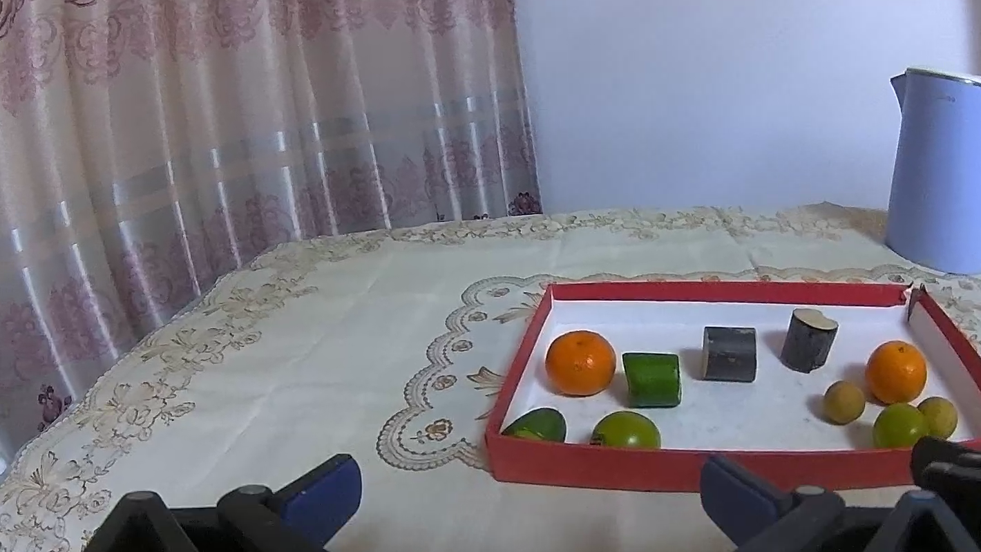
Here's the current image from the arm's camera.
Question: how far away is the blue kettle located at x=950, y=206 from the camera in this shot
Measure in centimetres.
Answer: 42.2

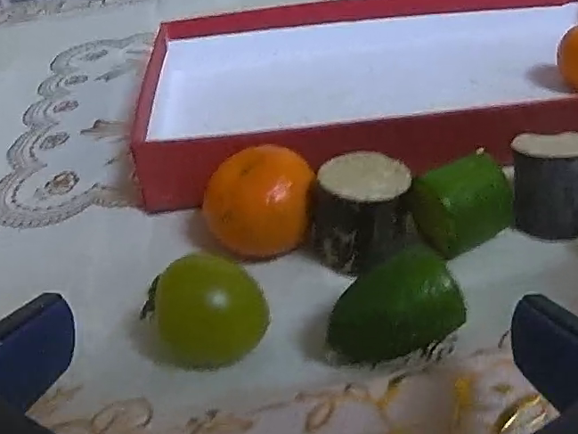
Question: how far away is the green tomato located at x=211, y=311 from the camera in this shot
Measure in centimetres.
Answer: 19.0

